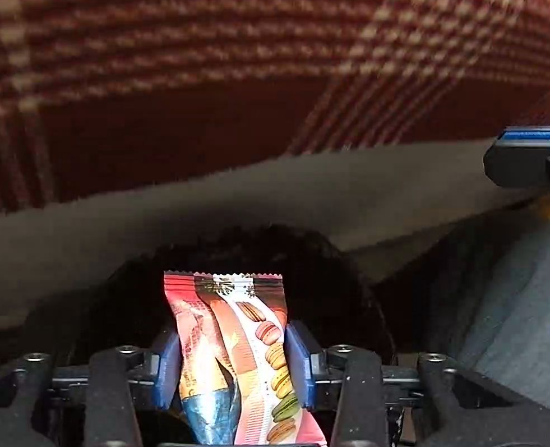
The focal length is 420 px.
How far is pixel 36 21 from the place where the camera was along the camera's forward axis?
9.2 cm

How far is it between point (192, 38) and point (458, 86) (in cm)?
16.2

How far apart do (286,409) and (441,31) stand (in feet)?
0.547

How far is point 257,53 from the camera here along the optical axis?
144mm

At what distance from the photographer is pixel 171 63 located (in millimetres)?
133

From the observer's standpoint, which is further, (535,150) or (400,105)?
(400,105)

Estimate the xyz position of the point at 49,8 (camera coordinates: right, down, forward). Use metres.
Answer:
(-0.060, -0.059, 0.091)

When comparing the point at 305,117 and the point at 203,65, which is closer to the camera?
the point at 203,65

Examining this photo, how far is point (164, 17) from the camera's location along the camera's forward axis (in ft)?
0.371

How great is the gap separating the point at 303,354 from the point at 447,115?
200 mm

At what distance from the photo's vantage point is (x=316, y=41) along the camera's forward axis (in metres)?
0.148

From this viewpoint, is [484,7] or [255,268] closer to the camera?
[484,7]

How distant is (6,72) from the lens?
0.102 meters

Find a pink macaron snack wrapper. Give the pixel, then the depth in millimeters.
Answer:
(241, 318), 146 millimeters

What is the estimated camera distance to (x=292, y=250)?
14.07 inches

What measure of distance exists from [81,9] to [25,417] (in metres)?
0.103

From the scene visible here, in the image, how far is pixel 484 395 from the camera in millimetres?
80

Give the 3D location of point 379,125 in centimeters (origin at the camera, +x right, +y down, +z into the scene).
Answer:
(6.2, -5.7, 23.5)
